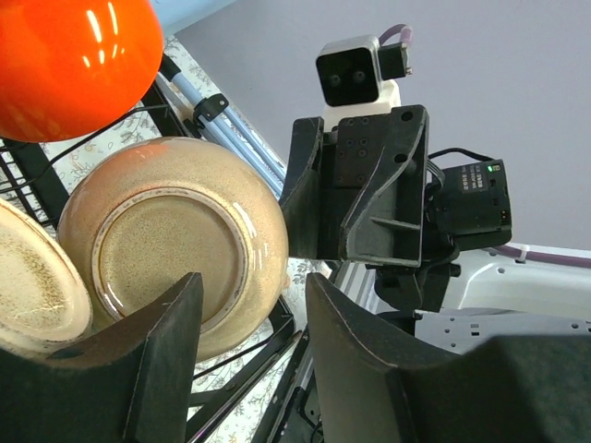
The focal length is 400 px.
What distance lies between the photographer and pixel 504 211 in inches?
11.96

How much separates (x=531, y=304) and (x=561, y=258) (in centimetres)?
4.7

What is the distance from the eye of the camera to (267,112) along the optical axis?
2.464ft

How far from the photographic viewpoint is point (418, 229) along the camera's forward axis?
0.803 feet

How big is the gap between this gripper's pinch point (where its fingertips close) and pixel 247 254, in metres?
0.009

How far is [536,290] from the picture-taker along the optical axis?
0.36 metres

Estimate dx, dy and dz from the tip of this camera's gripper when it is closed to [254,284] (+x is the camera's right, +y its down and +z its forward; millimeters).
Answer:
(-1, 5, 9)

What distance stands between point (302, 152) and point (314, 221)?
46mm

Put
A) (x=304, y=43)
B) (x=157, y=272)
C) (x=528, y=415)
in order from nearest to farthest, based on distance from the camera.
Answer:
(x=528, y=415) → (x=157, y=272) → (x=304, y=43)

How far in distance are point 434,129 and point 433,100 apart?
0.162 feet

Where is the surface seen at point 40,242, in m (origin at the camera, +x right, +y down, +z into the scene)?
(-0.086, 0.007, 0.125)

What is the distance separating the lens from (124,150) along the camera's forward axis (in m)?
0.16

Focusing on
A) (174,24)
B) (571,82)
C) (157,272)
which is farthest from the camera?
(571,82)

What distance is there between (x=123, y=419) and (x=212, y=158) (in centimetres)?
12.2

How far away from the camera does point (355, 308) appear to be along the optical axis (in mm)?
106

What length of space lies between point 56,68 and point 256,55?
0.58m

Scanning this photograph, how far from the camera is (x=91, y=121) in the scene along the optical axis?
17.9 centimetres

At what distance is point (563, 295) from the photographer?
0.35 metres

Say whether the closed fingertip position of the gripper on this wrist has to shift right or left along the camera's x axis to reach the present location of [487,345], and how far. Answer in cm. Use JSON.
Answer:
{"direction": "right", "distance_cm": 3.3}

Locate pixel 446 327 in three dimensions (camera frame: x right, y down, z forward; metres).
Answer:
(0.176, 0.124, 0.479)

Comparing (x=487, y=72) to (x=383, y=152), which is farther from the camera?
(x=487, y=72)

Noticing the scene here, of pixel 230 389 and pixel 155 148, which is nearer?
pixel 155 148

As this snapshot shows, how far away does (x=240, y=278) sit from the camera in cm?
15.2

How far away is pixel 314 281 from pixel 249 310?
39 mm

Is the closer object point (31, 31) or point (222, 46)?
point (31, 31)

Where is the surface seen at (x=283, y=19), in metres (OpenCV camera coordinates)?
(-0.022, -0.330, 0.649)

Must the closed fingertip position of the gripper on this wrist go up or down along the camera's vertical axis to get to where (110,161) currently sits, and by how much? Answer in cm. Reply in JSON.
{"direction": "up", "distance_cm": 4.5}
